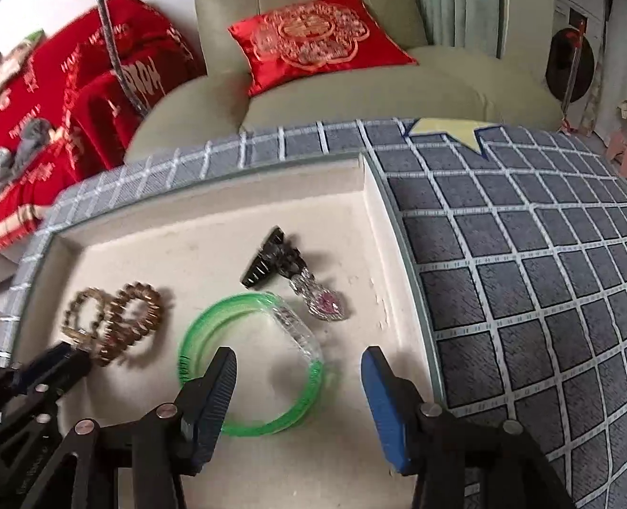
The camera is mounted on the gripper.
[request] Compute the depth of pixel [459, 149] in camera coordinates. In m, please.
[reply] 0.234 meters
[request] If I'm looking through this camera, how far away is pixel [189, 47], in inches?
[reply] 39.9 inches
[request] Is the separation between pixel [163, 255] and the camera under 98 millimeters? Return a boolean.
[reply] false
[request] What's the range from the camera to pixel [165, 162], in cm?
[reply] 28.4 centimeters
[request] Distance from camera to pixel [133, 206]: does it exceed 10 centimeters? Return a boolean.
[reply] true
